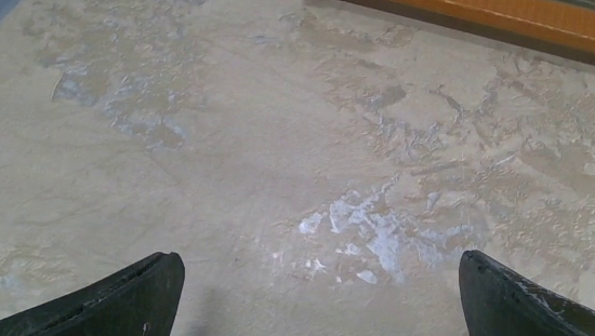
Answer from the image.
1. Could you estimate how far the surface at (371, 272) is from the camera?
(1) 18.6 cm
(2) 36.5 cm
(1) 18.6 cm
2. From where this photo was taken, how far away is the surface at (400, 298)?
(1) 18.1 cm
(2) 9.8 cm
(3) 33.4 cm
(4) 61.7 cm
(1) 18.1 cm
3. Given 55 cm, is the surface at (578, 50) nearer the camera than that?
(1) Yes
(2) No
(1) Yes
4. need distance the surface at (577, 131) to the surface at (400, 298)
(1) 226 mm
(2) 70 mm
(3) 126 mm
(3) 126 mm
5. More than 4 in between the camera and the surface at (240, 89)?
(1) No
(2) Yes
(2) Yes
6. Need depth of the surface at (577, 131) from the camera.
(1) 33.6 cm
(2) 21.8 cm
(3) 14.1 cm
(2) 21.8 cm
